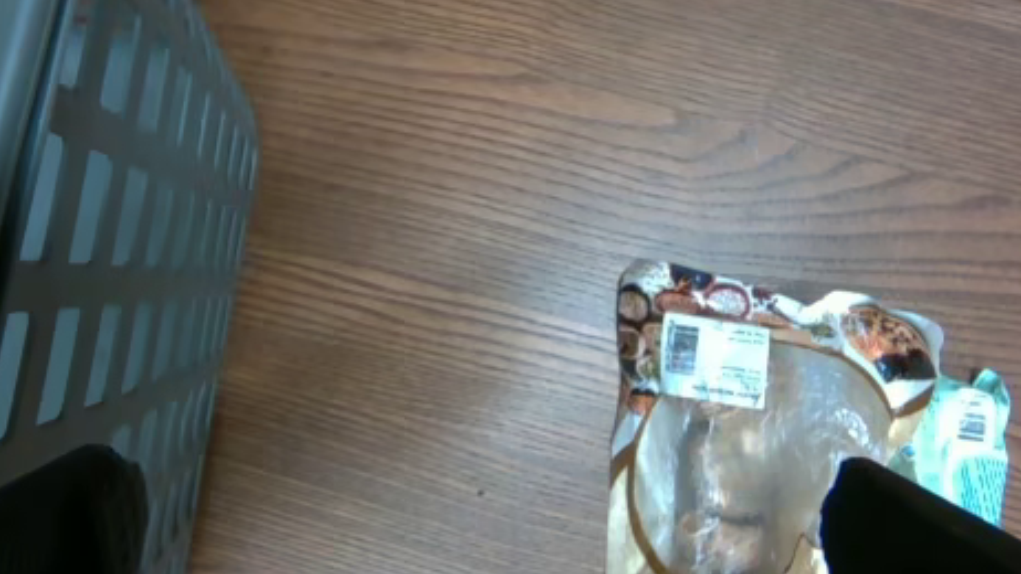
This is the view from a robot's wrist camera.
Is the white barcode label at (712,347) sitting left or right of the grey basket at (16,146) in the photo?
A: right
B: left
A
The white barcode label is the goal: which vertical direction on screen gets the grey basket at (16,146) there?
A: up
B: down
B
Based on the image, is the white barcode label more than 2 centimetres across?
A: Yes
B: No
A
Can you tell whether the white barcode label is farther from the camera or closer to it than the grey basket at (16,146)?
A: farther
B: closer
A
